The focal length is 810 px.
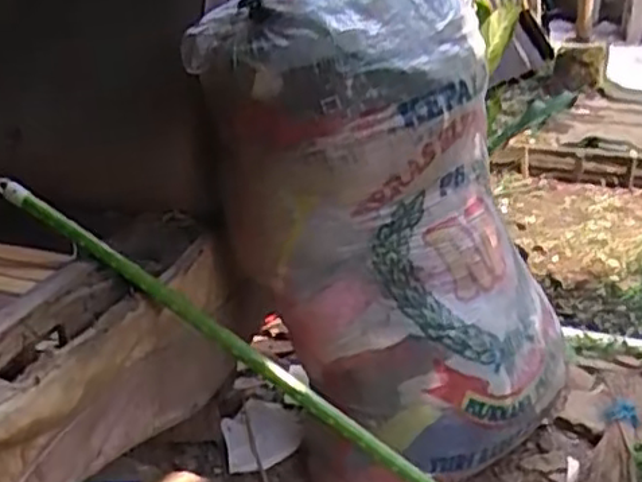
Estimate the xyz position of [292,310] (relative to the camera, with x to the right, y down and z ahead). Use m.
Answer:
(-0.035, 0.086, 1.009)

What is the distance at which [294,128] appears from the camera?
88.5cm

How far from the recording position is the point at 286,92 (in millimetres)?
845

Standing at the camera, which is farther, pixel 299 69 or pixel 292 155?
pixel 292 155

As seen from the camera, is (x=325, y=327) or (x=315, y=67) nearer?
(x=315, y=67)

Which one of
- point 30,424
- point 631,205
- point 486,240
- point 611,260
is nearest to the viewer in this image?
point 30,424

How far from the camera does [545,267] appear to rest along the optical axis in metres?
2.31

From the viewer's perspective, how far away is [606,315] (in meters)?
2.07

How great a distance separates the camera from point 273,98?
0.86 meters

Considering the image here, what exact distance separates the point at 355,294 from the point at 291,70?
293 millimetres

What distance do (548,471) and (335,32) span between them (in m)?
0.69

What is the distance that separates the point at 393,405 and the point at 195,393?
0.26m

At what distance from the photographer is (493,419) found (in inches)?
40.85

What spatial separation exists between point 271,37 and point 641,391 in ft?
2.83

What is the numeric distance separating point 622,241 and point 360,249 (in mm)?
1712

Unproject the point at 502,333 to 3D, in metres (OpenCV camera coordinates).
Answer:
(0.232, 0.118, 1.043)

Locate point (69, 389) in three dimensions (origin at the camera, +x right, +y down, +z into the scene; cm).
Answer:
(-25.0, 14.8, 79.4)

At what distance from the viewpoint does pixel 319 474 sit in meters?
1.10

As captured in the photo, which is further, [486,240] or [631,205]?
[631,205]

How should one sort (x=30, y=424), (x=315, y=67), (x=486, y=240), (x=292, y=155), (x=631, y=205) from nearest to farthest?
(x=30, y=424) → (x=315, y=67) → (x=292, y=155) → (x=486, y=240) → (x=631, y=205)

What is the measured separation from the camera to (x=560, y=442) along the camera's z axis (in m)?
1.21

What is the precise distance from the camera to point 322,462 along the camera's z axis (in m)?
1.11

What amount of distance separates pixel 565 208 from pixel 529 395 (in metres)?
1.81
